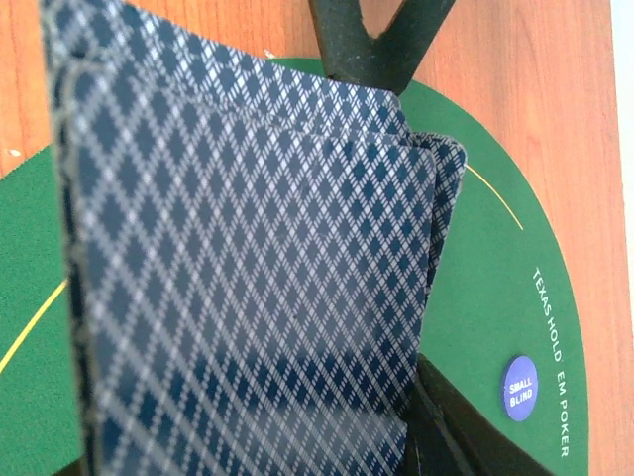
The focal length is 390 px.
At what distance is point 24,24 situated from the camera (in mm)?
131

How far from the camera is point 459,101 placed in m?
0.268

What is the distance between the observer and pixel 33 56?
0.431 ft

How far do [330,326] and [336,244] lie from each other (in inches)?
0.55

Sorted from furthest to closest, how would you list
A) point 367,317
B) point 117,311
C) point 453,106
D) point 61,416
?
point 453,106, point 61,416, point 367,317, point 117,311

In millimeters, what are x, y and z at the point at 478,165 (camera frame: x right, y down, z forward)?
(115, -50, 274)

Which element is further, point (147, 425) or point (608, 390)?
point (608, 390)

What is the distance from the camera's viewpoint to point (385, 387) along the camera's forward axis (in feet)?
0.238

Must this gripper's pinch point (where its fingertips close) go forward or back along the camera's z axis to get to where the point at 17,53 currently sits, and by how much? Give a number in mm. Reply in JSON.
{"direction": "forward", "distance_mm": 33}

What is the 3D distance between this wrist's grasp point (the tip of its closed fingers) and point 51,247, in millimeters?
102

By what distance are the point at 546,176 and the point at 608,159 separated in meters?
0.148

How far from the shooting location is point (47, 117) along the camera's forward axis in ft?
0.436

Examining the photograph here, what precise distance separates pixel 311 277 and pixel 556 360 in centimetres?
34.6

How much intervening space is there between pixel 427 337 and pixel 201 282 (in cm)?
20.8

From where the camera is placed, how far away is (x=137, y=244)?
46mm

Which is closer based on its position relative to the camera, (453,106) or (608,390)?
(453,106)

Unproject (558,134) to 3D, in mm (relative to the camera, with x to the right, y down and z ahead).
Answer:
(221, -93, 351)

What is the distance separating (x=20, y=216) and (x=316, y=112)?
0.114m

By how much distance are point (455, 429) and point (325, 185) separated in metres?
0.043

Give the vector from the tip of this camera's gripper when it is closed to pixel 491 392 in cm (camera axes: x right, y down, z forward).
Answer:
(12.1, 7.7, 17.4)

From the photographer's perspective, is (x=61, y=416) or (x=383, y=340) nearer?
(x=383, y=340)

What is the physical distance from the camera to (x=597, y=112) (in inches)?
15.96

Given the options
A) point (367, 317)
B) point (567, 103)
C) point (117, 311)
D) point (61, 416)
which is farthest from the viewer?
point (567, 103)

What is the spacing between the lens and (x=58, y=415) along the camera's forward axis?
5.07 inches

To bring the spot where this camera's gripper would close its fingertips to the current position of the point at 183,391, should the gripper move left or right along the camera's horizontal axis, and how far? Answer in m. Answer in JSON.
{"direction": "left", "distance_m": 0.019}

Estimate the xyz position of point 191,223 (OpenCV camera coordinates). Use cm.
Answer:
(-1.6, -0.2, 5.0)

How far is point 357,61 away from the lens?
0.090 m
